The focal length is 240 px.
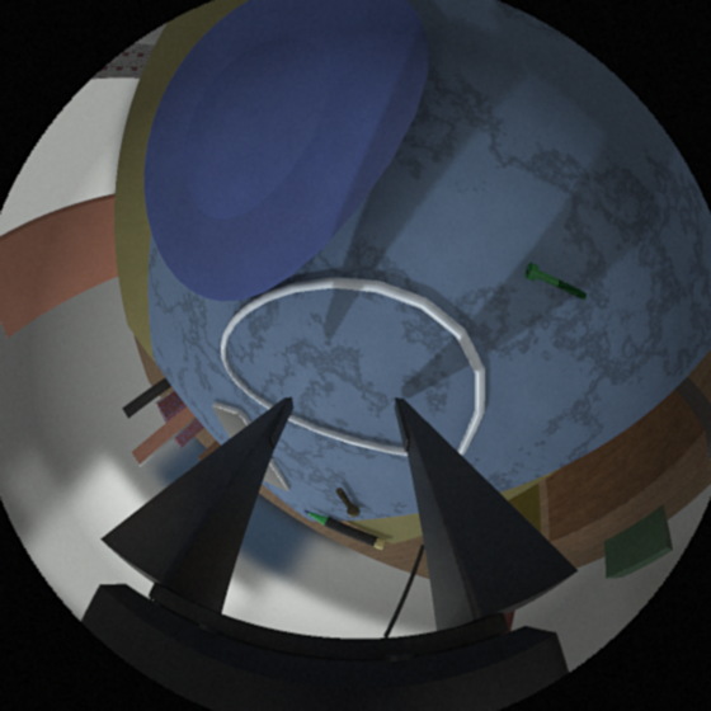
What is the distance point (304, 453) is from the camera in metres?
0.23

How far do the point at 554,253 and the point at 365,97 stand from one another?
0.347 feet

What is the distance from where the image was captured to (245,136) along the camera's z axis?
0.09 meters

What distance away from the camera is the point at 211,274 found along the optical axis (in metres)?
0.14

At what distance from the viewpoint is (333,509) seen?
11.03 inches

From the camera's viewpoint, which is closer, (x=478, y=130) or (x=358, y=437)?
(x=478, y=130)

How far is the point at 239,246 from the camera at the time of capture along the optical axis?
0.408 ft

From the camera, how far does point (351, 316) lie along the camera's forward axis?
0.13 m

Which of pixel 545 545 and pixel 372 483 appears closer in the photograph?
pixel 545 545

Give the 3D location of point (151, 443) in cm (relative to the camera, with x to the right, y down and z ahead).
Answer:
(-128.3, 55.5, 103.5)

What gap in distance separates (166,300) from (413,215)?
0.28 m

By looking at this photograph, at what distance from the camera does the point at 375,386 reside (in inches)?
5.73

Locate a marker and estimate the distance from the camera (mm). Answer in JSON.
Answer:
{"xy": [349, 531], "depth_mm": 279}

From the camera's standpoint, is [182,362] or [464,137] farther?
[182,362]

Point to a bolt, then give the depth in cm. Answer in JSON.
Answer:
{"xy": [535, 273], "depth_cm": 7.4}

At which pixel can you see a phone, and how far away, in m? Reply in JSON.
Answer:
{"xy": [234, 424], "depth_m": 0.255}

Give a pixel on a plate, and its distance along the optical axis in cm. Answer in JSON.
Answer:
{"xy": [282, 146], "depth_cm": 9.0}

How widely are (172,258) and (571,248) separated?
0.859 ft

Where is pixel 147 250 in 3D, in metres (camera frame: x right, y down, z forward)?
(-0.269, -0.136, 0.203)

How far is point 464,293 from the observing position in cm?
9.9

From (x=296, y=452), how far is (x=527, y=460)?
21.4 cm
